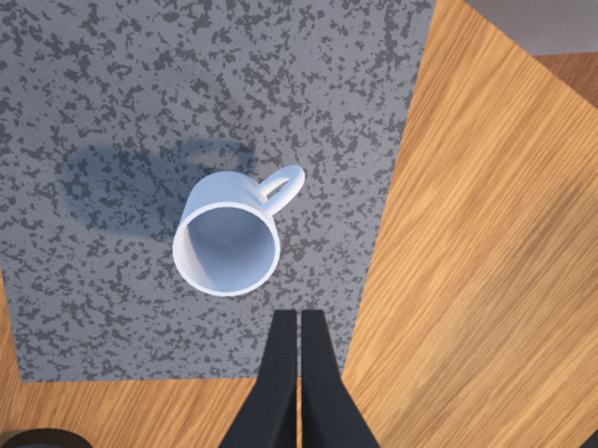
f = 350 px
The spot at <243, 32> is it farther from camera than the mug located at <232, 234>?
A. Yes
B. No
B. No
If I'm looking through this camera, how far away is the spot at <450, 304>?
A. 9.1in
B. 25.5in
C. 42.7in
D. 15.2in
D. 15.2in
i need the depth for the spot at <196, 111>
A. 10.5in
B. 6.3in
A. 10.5in
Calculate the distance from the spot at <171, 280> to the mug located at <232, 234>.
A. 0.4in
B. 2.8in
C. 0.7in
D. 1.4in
B. 2.8in
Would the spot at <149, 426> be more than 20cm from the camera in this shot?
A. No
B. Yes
B. Yes
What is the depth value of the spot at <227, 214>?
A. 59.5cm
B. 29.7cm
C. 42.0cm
B. 29.7cm
